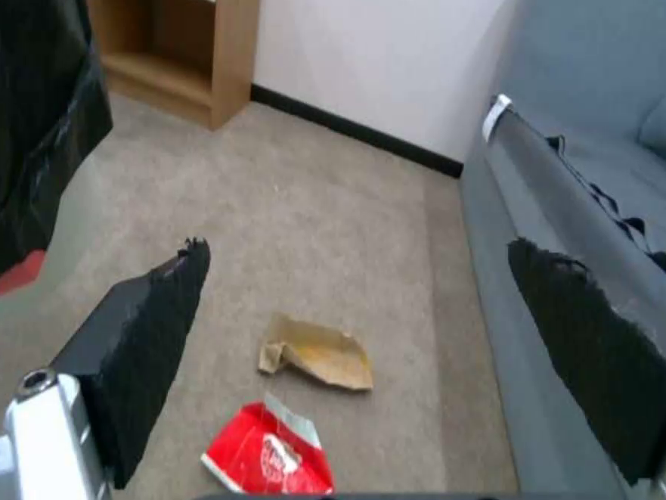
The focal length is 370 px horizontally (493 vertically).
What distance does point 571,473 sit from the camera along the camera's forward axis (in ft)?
1.422

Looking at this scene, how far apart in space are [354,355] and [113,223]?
0.521m

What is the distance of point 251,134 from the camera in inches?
46.95

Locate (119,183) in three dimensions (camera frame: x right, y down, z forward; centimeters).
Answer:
(-48.4, -11.3, 82.8)

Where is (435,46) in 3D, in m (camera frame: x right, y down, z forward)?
(0.345, -0.513, 1.243)

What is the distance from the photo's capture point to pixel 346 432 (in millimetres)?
546

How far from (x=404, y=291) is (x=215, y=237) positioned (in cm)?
41.9

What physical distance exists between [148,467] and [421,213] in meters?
0.878

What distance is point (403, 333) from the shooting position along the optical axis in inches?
28.67

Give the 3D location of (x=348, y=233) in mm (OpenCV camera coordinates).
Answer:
(40, -31, 936)

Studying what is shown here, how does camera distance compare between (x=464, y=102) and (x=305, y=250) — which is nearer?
(x=305, y=250)

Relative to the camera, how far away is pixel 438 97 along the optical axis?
4.276 ft

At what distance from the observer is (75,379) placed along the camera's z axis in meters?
0.070

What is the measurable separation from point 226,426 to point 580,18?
1.195 m

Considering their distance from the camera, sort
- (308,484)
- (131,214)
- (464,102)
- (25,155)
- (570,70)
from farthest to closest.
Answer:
(464,102) → (570,70) → (131,214) → (308,484) → (25,155)

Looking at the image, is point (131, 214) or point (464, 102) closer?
point (131, 214)

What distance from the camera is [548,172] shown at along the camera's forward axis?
653 millimetres

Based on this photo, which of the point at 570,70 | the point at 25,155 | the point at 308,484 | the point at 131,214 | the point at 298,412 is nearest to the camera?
the point at 25,155

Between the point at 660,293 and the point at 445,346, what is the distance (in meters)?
0.387

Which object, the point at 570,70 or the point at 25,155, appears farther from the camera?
the point at 570,70

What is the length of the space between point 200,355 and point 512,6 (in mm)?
1195

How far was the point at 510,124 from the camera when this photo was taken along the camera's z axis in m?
0.866

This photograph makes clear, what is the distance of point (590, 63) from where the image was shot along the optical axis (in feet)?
3.434
